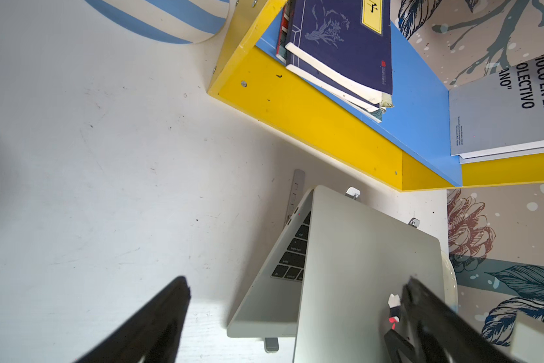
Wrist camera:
What planar move lines the claw up with the silver laptop seen at <260, 313>, no forward motion (inches)? 2 inches left and 8 inches down
From this vantage point, how far off is the silver laptop seen at <260, 313> (inches)? 11 inches
In this image, is the lid seen at <355, 276> less than 4 inches from the tips of the fingers? No
